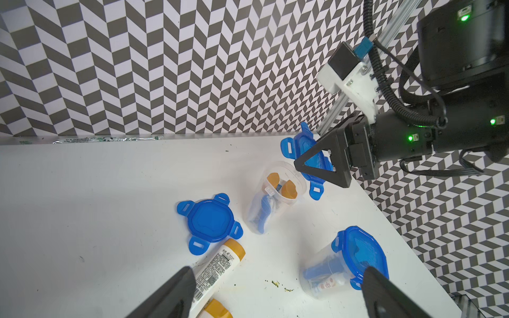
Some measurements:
In the pointing direction, the distance still to close between the jaws and the open tub seen at column 271, row 198 is 18.7 cm.
In the left-right direction, the open tub seen at column 271, row 198 is displaced from the claw by 0.2 cm to the right.
